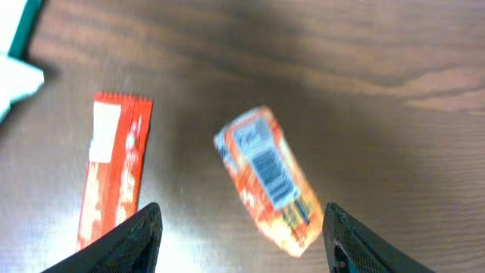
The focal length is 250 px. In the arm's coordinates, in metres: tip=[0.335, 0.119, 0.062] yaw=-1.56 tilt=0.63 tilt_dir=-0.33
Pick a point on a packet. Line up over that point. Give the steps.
Packet: at (272, 180)
Going straight down, the gripper lands at: (213, 204)
Offset right in the image ≈ 0.022 m
Offset up in the image ≈ 0.017 m
Image right, in the arm's axes = (cos(yaw), sin(yaw)) = (cos(-1.56), sin(-1.56)) = (0.011, -1.000)
Image up, in the arm's axes = (-sin(yaw), cos(yaw)) = (1.000, 0.011)
Move = offset right · image right + offset up · image up = 0.022 · (0.011, -1.000) + 0.017 · (1.000, 0.011) = (0.017, -0.022) m
Goal = tip + move = (0.335, 0.119) + (0.017, -0.022) = (0.352, 0.097) m
Distance to move = √(0.017² + (-0.022)²) = 0.028 m
Already lined up (within 0.02 m)? 0.028 ≥ 0.02, so no
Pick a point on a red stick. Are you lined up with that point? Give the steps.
Red stick: at (114, 178)
Going straight down, the gripper lands at: (213, 204)
Offset right in the image ≈ -0.062 m
Offset up in the image ≈ 0.017 m
Image right, in the arm's axes = (cos(yaw), sin(yaw)) = (cos(-1.56), sin(-1.56)) = (0.011, -1.000)
Image up, in the arm's axes = (-sin(yaw), cos(yaw)) = (1.000, 0.011)
Move = offset right · image right + offset up · image up = -0.062 · (0.011, -1.000) + 0.017 · (1.000, 0.011) = (0.016, 0.062) m
Goal = tip + move = (0.335, 0.119) + (0.016, 0.062) = (0.351, 0.181) m
Distance to move = √(0.016² + 0.062²) = 0.064 m
Lined up (within 0.02 m)? 0.064 ≥ 0.02, so no
